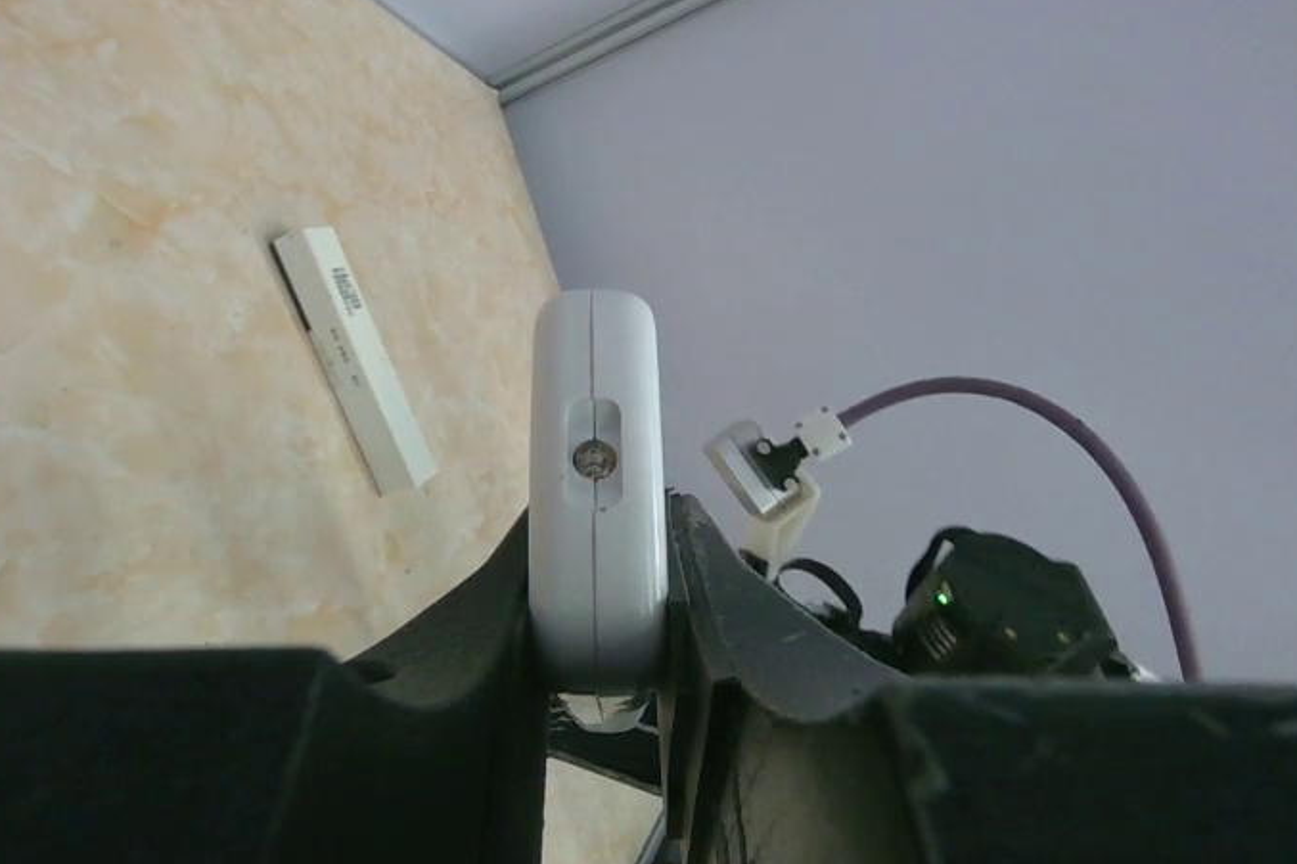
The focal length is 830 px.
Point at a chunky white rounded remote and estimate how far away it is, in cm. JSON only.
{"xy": [600, 587], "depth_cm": 9.9}
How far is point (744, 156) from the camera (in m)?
0.87
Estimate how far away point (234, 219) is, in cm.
42.4
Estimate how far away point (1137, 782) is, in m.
0.03
